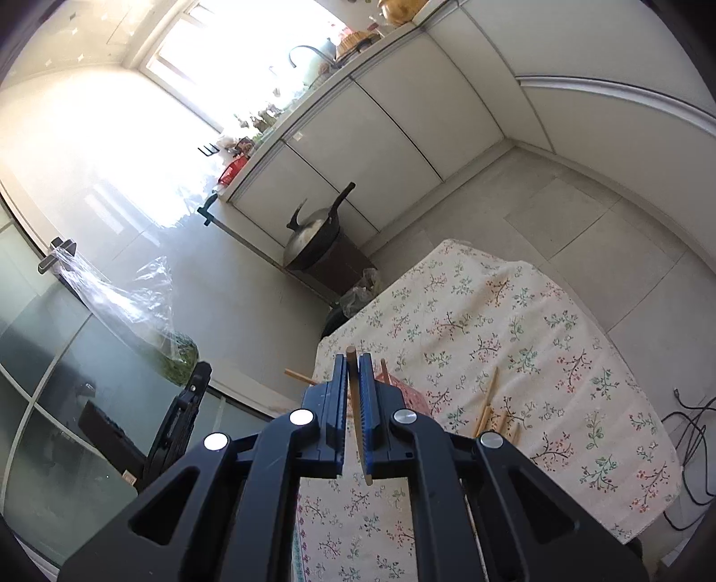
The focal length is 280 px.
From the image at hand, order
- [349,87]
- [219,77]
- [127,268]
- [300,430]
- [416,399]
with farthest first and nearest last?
[219,77]
[349,87]
[127,268]
[416,399]
[300,430]

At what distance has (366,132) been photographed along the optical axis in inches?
40.33

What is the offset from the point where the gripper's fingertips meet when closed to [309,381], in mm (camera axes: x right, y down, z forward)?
(-70, 96, 282)

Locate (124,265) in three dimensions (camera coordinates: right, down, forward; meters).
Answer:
(-0.655, -0.089, 0.583)

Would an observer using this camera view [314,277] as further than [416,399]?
Yes

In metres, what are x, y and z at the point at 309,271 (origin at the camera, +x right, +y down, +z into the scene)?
(-0.181, -0.102, 1.130)

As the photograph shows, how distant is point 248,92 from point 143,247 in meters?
1.376

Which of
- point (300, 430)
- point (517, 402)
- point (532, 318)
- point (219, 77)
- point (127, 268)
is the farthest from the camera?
point (219, 77)

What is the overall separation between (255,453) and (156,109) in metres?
1.932

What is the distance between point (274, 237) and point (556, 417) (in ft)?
4.323

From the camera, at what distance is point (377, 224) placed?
51.67 inches

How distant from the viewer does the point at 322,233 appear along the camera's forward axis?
1018 millimetres

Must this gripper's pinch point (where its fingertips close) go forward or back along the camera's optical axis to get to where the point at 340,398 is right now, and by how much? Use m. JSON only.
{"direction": "back", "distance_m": 0.034}

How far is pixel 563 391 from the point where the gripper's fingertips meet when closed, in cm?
30.4

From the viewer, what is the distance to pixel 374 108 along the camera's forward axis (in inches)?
37.63

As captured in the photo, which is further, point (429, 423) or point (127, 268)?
point (127, 268)

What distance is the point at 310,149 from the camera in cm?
106.3

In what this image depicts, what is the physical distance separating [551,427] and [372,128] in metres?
1.173

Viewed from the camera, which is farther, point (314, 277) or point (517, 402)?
point (314, 277)

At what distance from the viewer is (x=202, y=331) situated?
0.720m

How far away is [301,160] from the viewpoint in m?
1.091

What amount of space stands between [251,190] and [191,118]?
961 millimetres

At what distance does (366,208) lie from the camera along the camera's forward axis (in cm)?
125.4

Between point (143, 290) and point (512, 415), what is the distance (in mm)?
625

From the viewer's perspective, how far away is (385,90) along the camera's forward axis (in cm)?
90.3

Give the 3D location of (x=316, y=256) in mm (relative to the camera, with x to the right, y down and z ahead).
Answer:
(-146, -156, 1063)

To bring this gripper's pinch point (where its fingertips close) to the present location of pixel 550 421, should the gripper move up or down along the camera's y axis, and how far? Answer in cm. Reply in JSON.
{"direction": "down", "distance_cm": 11.7}
